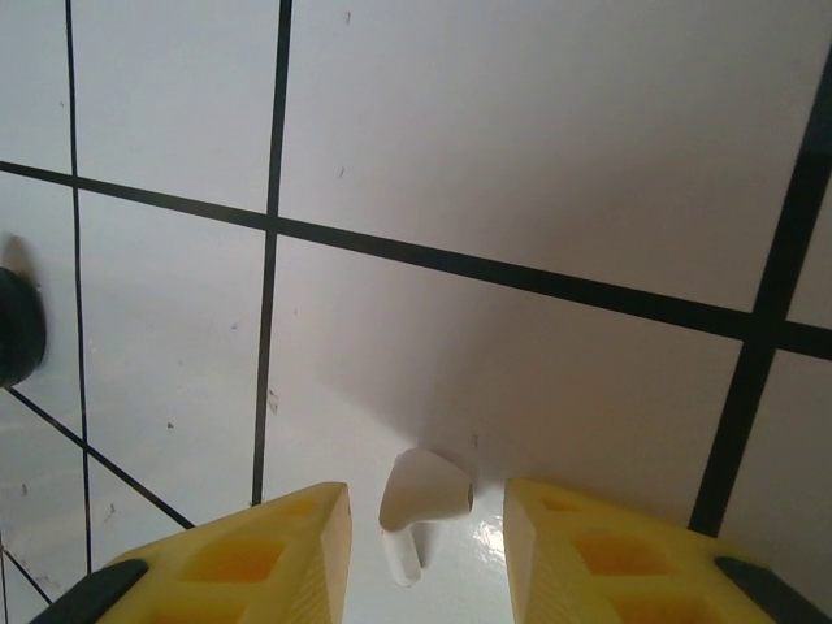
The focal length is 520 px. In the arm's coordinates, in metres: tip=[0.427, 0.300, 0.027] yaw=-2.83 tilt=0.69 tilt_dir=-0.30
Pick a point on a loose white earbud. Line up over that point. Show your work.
Loose white earbud: at (420, 501)
Where the gripper would land: (441, 497)
Offset right in the picture ≈ -0.003 m
Offset up in the picture ≈ -0.001 m
Picture right, in the arm's axes = (cos(yaw), sin(yaw)) = (cos(-2.83), sin(-2.83)) = (-0.952, -0.307)
Picture up, in the arm's axes = (-sin(yaw), cos(yaw)) = (0.307, -0.952)
Move = offset right × picture right + offset up × picture up = -0.003 × (-0.952, -0.307) + (-0.001) × (0.307, -0.952) = (0.003, 0.002) m
Target = tip + move = (0.427, 0.300) + (0.003, 0.002) = (0.430, 0.302) m
Length of the move = √(0.003² + 0.002²) = 0.004 m
Lined up already (within 0.02 m)? 0.004 < 0.02, so yes
